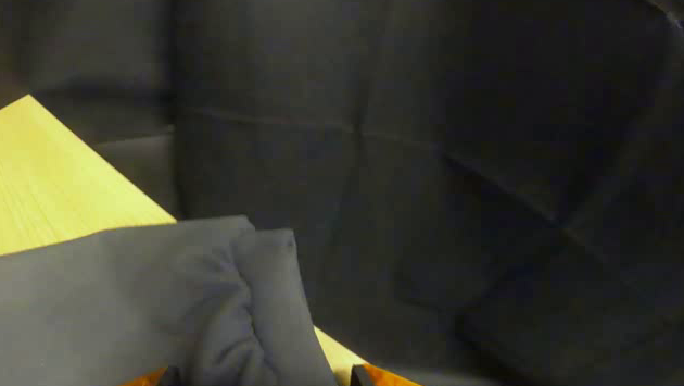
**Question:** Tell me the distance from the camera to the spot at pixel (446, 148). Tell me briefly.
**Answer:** I'd say 44.4 centimeters.

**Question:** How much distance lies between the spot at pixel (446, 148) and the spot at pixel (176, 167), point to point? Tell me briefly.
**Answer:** It comes to 43.8 centimeters.

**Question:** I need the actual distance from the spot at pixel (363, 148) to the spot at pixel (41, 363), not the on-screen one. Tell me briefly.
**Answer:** About 43.9 centimeters apart.

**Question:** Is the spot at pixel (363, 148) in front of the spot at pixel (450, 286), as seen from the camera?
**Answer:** yes

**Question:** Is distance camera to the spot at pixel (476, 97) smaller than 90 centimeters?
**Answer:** yes

